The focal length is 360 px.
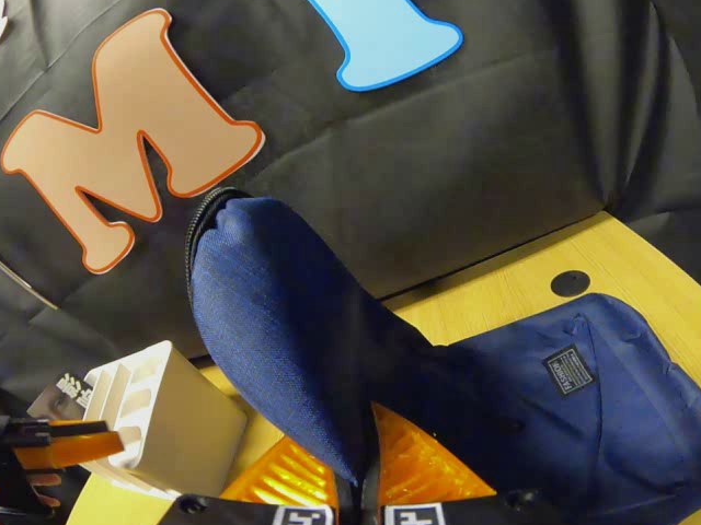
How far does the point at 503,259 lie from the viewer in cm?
49.6

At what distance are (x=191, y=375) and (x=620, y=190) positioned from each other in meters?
0.72

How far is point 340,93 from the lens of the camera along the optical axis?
0.36 metres

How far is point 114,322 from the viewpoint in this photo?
567 millimetres

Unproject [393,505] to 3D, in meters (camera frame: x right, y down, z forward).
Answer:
(0.010, 0.069, 0.067)

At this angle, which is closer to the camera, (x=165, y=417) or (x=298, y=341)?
(x=298, y=341)

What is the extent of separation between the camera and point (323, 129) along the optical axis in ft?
1.26

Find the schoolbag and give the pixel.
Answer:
[578,405]

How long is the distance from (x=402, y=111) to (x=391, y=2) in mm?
162

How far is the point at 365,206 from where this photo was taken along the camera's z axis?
0.43 meters

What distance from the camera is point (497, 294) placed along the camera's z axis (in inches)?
17.58

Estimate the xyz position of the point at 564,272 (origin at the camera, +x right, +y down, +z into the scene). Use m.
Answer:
(0.289, 0.016, 0.411)

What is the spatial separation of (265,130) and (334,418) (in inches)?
14.93

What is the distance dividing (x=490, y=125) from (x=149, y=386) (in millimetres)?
629

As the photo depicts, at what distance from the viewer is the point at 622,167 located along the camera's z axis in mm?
399

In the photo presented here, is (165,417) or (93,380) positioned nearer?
(165,417)

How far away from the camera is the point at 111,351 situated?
0.64m

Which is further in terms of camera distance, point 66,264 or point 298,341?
point 66,264
